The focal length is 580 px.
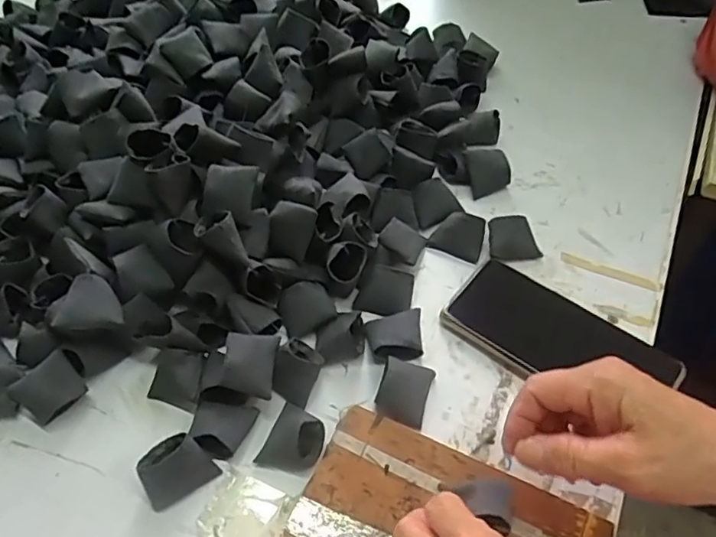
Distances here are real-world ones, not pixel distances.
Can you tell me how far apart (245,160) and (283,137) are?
0.040 m

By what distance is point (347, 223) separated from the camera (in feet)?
1.500

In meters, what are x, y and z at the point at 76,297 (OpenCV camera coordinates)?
(-0.196, 0.020, 0.408)

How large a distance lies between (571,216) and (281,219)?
26.0cm

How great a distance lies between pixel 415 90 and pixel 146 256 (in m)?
0.314

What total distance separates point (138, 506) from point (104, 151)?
0.917ft

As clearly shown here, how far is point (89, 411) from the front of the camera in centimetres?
41.4

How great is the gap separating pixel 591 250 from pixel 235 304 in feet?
0.979

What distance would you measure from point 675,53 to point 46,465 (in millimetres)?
739

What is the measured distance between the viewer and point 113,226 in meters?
0.441

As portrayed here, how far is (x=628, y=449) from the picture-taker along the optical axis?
0.886ft

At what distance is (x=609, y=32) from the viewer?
0.701m

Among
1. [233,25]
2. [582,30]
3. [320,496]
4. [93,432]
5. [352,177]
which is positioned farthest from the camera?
[582,30]

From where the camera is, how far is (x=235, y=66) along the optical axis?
534 millimetres

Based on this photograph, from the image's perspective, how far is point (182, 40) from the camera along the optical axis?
0.523 m

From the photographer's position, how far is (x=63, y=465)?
1.283 feet

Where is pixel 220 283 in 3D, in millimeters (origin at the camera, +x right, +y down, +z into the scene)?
(-101, 11, 430)

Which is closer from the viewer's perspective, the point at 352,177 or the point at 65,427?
the point at 65,427

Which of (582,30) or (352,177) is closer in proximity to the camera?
(352,177)

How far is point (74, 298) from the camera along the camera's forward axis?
16.02 inches

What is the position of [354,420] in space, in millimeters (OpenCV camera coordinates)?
(-2, 103, 396)

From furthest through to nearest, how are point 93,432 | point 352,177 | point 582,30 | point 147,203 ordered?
1. point 582,30
2. point 352,177
3. point 147,203
4. point 93,432

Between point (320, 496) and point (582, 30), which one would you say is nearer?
point (320, 496)
